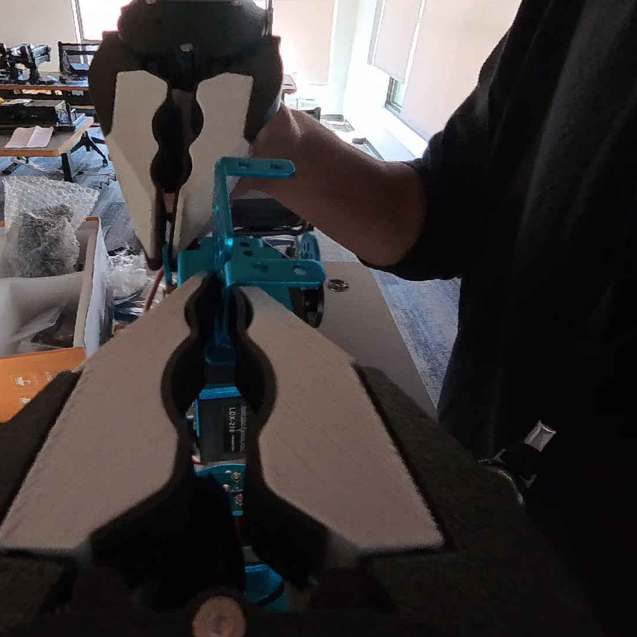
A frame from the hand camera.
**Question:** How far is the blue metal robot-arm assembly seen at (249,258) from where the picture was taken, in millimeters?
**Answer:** 125 millimeters

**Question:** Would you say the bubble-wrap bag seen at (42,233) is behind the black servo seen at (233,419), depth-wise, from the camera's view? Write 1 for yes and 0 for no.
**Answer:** 1

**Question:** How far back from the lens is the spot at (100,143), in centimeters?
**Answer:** 429.0 centimeters

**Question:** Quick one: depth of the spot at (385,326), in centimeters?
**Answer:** 66.9 centimeters

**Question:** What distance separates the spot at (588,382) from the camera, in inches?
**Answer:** 9.7 inches

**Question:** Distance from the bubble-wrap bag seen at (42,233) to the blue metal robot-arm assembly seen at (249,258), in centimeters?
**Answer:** 57.5 centimeters

